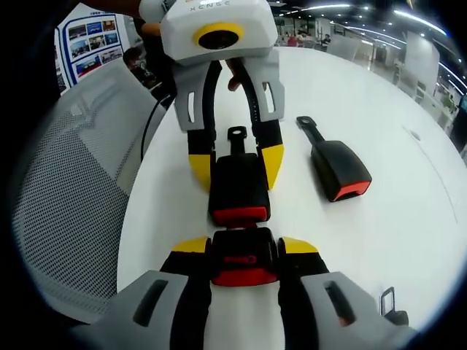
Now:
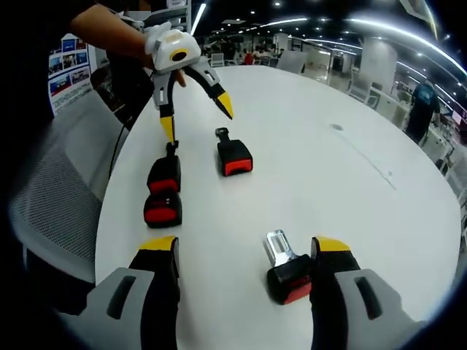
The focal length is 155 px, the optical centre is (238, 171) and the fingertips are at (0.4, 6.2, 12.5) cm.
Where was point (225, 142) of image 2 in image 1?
[320, 142]
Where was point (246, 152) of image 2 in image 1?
[365, 169]
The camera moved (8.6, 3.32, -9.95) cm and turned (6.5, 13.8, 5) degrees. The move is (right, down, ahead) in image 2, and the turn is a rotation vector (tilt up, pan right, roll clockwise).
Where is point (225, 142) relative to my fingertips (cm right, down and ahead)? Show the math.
Match in image 1: (320, 142)
Lens distortion: too large to triangulate
Depth ~ 27.3 cm
Right of the camera ~ -2.4 cm
Down from the camera ~ -5.3 cm
From the fingertips = (right, down, depth) - fingertips = (-2.4, -5.3, 27.3) - (0.4, 6.2, 12.5) = (-2.8, -11.5, 14.8) cm
Between the fingers? no
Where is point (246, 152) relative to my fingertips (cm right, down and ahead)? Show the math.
Match in image 1: (365, 169)
Lens distortion: too large to triangulate
Depth ~ 24.9 cm
Right of the camera ~ 1.4 cm
Down from the camera ~ -3.2 cm
From the fingertips = (right, down, depth) - fingertips = (1.4, -3.2, 24.9) - (0.4, 6.2, 12.5) = (1.0, -9.4, 12.4) cm
Between the fingers? no
